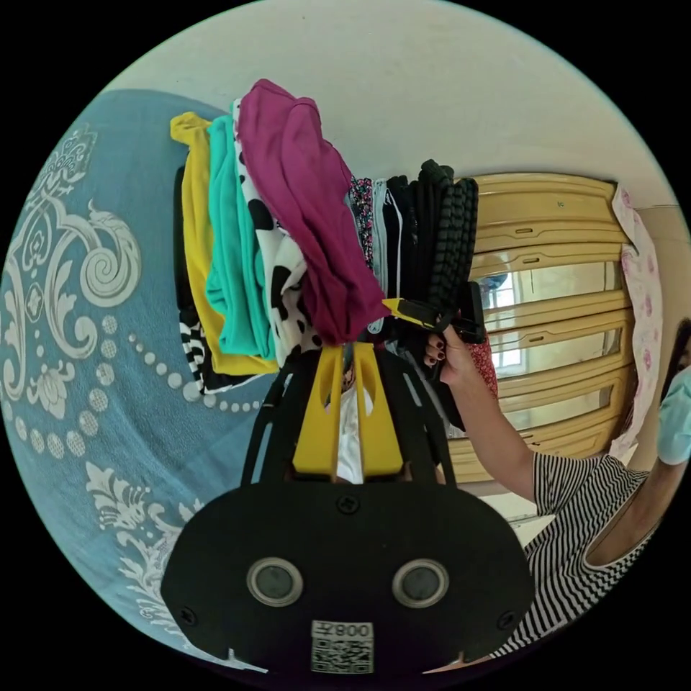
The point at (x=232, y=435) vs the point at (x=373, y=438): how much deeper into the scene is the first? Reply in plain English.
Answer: The front-to-back separation from the point at (x=373, y=438) back to the point at (x=232, y=435) is 14.2 cm.
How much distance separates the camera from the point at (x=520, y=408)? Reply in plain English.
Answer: The z-distance from the camera to the point at (x=520, y=408) is 84.1 cm.
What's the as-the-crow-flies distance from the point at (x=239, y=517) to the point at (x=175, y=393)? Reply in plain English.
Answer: The Euclidean distance from the point at (x=239, y=517) to the point at (x=175, y=393) measures 18.5 cm.
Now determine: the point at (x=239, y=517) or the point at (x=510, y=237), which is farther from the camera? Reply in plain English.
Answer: Of the point at (x=239, y=517) and the point at (x=510, y=237), the more distant from the viewpoint is the point at (x=510, y=237).
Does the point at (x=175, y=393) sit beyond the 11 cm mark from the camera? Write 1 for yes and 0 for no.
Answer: 1
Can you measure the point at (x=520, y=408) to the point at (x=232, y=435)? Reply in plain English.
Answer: The straight-line distance between the point at (x=520, y=408) and the point at (x=232, y=435) is 128.7 cm.
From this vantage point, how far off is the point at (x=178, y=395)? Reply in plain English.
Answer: From where the picture was taken, the point at (x=178, y=395) is about 16.1 cm away.
